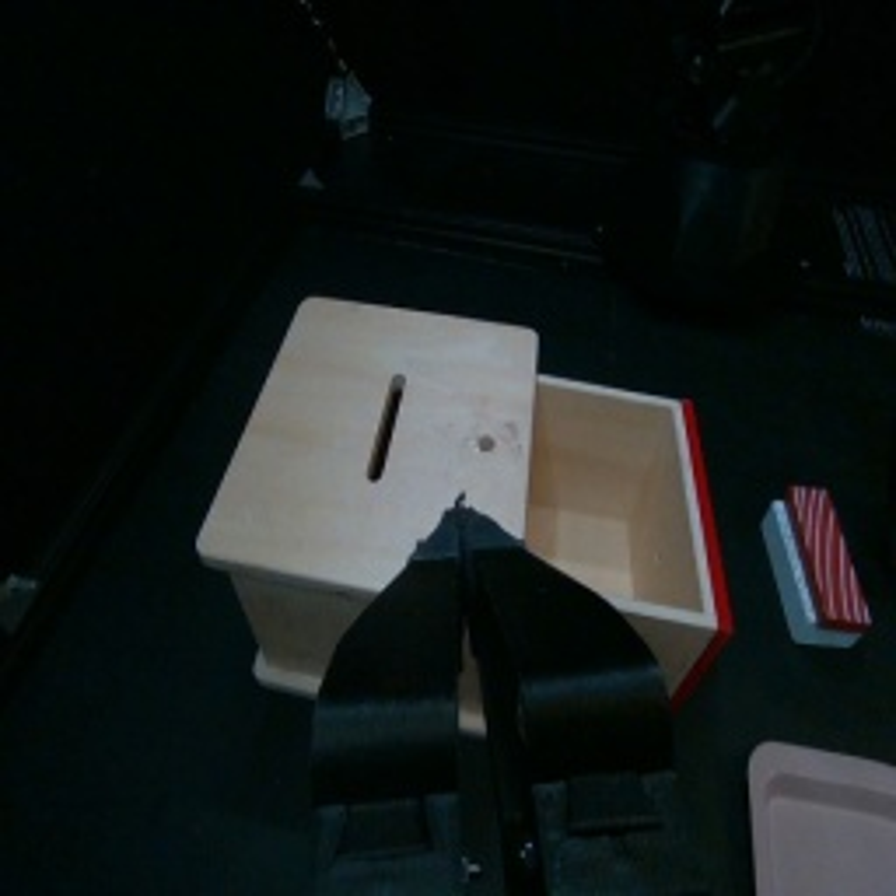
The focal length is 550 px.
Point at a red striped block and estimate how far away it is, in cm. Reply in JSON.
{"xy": [834, 586], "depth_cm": 34.0}
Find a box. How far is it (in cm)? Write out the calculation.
Position in the image: (369, 421)
Edges: (215, 497), (705, 497)
Size in the image = 705 - 215 = 490 px
Physical size: about 25.5 cm
Depth = focal length * physical size / size in the image = 550 * 25.5 / 490 = 28.6 cm
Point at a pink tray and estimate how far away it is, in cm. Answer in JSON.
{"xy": [824, 824], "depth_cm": 29.3}
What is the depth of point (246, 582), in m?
0.272
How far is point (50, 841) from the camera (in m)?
0.291
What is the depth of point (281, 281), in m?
0.558
